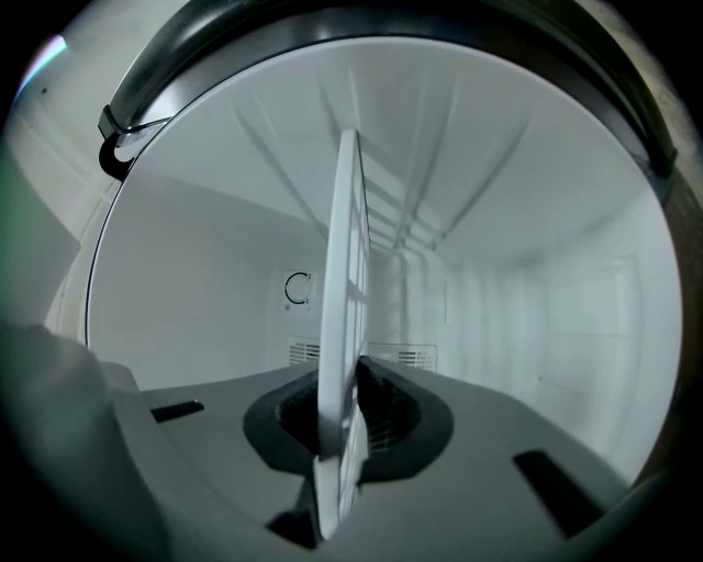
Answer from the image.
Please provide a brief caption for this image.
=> Gripper holding a white lattice panel
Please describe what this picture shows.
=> A fisheye view from a gripper shows a white panel with a lattice of openings held upright in front of the empty white interior of what appears to be a refrigerator.
Let me know the depth of the white lattice shelf at column 348, row 276. Use centimeters. Round it. Leave out the unit.
=> 7
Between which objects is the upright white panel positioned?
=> Between the two black gripper fingertips
please estimate depth for the surface at column 300, row 378
Use centimeters. Round it. Leave out the unit.
=> 7
Tell me which of the surface at column 313, row 137 and the surface at column 240, row 290 sits nearer to the lens.
=> surface at column 313, row 137
